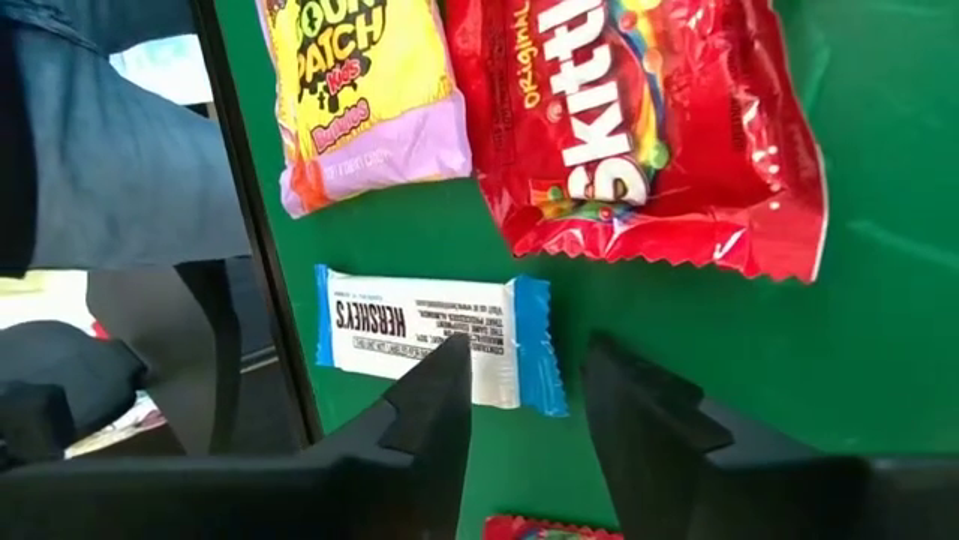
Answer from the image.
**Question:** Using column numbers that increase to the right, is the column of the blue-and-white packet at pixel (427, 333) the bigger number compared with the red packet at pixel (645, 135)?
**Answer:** No

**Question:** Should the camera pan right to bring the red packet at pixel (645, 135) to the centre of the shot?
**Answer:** Yes

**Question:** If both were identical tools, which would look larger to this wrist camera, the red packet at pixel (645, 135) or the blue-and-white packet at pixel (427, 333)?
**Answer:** The red packet

